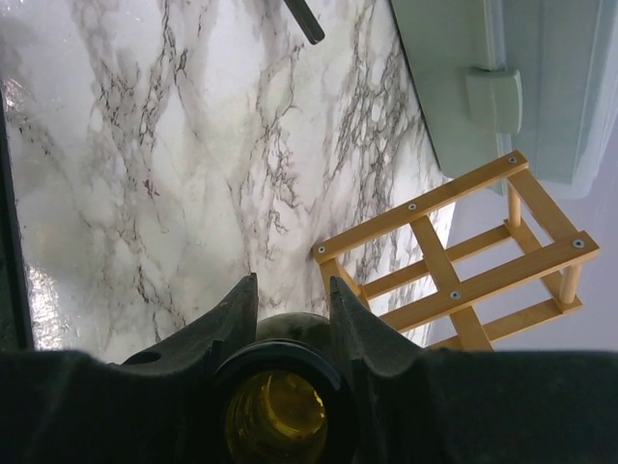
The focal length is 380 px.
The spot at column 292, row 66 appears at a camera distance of 32.9 cm.
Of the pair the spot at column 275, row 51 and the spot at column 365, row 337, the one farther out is the spot at column 275, row 51.
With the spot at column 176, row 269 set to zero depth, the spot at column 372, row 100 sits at 14.8 cm.
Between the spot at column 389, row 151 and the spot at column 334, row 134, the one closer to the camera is the spot at column 334, row 134.
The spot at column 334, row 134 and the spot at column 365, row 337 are 33.9 cm apart.
